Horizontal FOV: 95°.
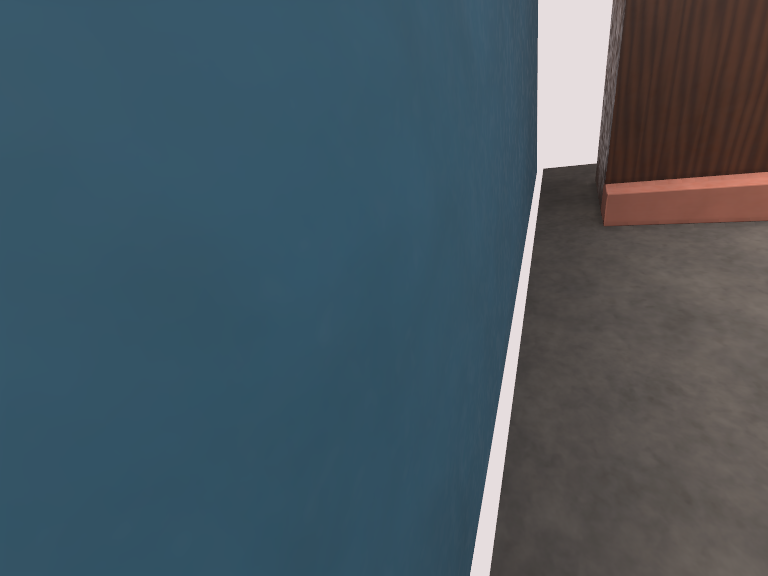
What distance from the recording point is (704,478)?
104.0 cm

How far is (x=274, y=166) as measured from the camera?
249 millimetres

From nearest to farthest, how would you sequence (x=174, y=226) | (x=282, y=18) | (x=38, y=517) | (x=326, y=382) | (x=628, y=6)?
1. (x=38, y=517)
2. (x=174, y=226)
3. (x=282, y=18)
4. (x=326, y=382)
5. (x=628, y=6)

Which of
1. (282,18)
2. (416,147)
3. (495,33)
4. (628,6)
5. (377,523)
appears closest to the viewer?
(282,18)

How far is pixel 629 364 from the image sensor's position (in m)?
1.41

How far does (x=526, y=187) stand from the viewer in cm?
225.1

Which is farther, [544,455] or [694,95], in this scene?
[694,95]

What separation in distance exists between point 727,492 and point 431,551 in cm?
96.2

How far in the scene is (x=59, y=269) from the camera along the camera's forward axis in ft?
0.47

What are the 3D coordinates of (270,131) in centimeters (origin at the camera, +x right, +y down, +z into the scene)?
(-7.8, -10.8, 24.4)

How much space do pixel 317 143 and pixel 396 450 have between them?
0.39m

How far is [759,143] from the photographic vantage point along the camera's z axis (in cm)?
188.2

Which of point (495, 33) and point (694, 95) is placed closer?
point (495, 33)

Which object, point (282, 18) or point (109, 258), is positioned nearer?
point (109, 258)

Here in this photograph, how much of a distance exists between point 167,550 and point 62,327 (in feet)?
0.43

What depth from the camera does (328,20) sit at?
0.983 ft

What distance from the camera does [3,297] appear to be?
0.13 metres

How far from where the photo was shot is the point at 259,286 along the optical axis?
9.46 inches

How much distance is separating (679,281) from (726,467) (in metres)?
0.97

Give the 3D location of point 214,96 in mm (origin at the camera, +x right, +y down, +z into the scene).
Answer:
(-97, -110, 204)

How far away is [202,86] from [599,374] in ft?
5.25

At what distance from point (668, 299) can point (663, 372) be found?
47.2cm

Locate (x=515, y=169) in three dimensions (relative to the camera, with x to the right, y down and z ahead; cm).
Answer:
(60.8, -54.8, 163.9)
